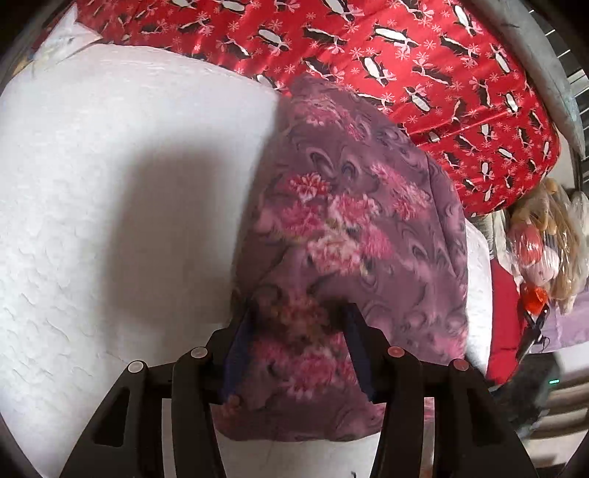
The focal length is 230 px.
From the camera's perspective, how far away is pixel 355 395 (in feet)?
0.334

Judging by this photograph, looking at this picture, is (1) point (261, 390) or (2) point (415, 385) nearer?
(2) point (415, 385)

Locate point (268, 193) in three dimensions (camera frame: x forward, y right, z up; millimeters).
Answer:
(129, -15, 30)

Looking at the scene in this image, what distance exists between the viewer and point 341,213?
0.130m

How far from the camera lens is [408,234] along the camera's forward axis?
152 millimetres

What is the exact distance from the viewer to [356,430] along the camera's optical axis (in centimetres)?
9.4

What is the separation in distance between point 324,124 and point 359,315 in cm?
13.2

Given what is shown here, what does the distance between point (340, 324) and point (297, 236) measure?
0.169 feet

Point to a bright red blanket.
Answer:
[423, 55]

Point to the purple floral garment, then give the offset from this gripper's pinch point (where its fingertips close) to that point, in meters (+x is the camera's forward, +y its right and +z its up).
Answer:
(353, 235), offset (-0.002, 0.035, 0.040)

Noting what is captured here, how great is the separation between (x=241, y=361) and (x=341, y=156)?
136mm

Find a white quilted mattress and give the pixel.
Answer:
[110, 221]

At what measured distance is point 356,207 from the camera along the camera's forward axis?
13.7 centimetres

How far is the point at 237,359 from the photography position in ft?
0.261

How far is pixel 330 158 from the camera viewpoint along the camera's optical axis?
140 mm

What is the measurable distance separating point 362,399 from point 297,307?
0.217 ft

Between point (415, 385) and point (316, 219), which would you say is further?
point (316, 219)

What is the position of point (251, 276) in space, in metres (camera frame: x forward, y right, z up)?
(0.116, -0.022, -0.016)

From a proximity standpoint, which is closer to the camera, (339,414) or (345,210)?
(339,414)

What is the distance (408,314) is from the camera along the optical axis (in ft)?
0.425
